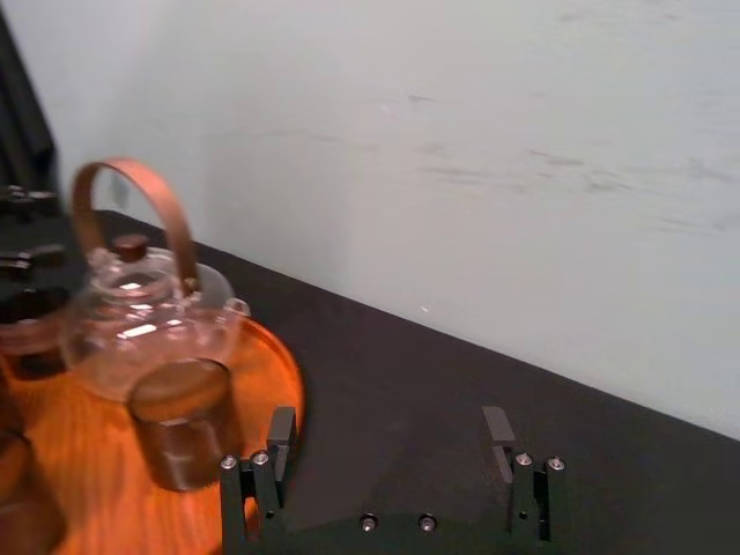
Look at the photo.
- Estimate the distance between the camera and the surface at x=52, y=156. Answer in cm. Roughly is fine.
- 97 cm.
- is the surface at x=209, y=71 further away than 40 cm from cam
Yes or no?
- Yes.
- Estimate how far the surface at x=641, y=530 lies from the surface at x=248, y=471 in the physical scene. Answer in cm. Roughly is fine.
- 26 cm.
- Say the depth of the surface at x=347, y=365. Answer in cm. Roughly is fine.
- 43 cm.
- In terms of distance to the camera, which is greater: the surface at x=337, y=103 or the surface at x=248, y=471?
- The surface at x=337, y=103.
